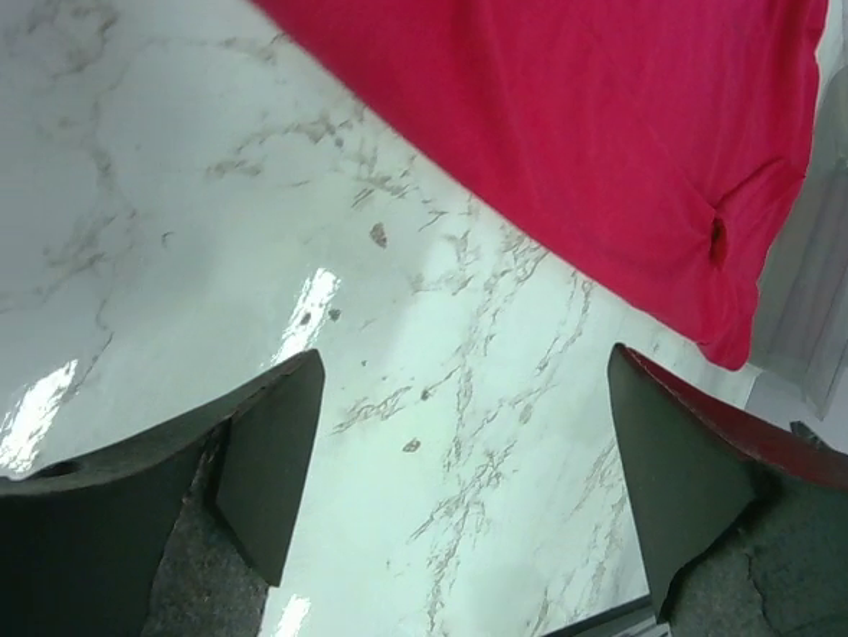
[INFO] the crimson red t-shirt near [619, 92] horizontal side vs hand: right
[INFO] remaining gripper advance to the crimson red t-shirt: 20.0 cm
